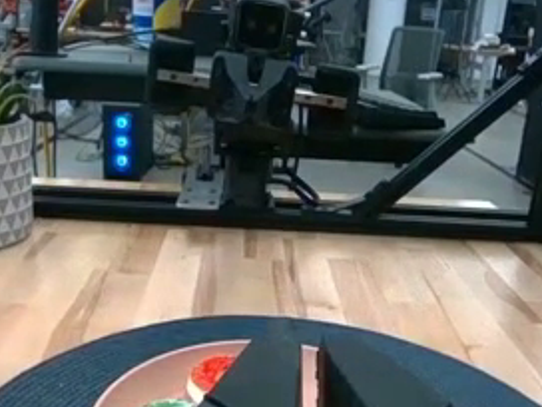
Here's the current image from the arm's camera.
**Question:** How far does the point at (x=138, y=376) lie from the point of view of this shot?
A. 25.6 inches B. 6.0 inches C. 15.7 inches D. 9.7 inches
**Answer:** C.

**Question:** How much farther off is the point at (x=124, y=264) than the point at (x=162, y=392)?
A. 4.5 inches B. 20.2 inches C. 42.8 inches D. 9.6 inches
**Answer:** D.

**Question:** How far is the point at (x=124, y=264) to the point at (x=162, y=392)?
A. 16.6 inches B. 6.4 inches C. 4.0 inches D. 10.3 inches
**Answer:** D.

**Question:** Does the camera see the point at (x=198, y=398) at a greater distance than the point at (x=264, y=384)?
A. No B. Yes
**Answer:** B.

**Question:** Say the depth of the point at (x=363, y=174).
A. 21.6 inches B. 10.3 inches C. 45.6 inches
**Answer:** C.

